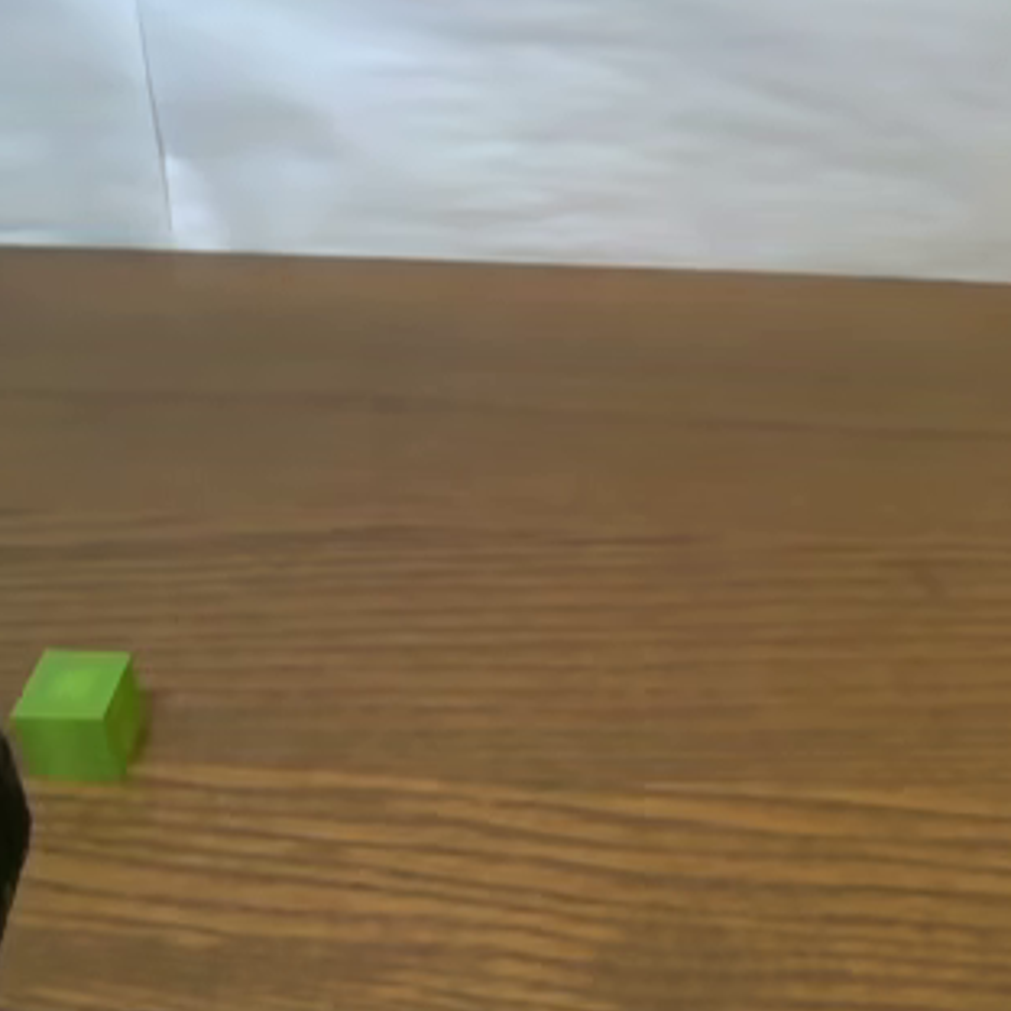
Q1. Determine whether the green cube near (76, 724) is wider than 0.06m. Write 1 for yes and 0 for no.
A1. 0

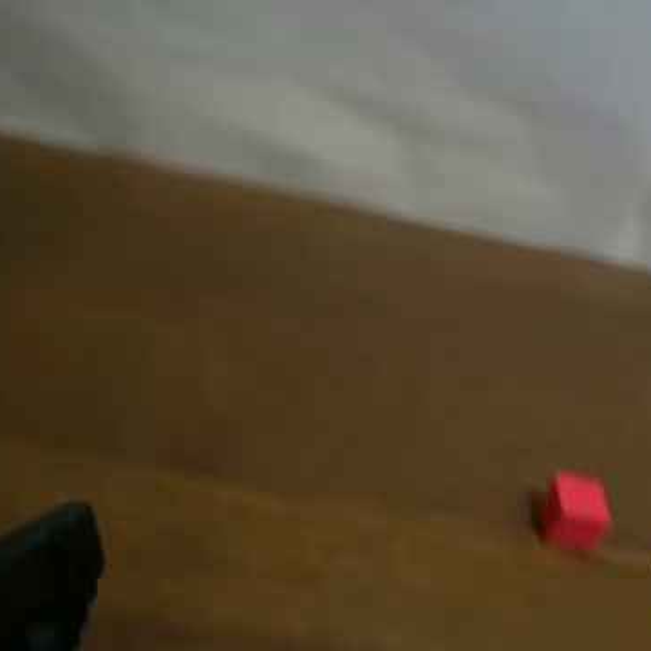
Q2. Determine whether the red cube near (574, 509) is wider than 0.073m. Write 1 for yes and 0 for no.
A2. 0

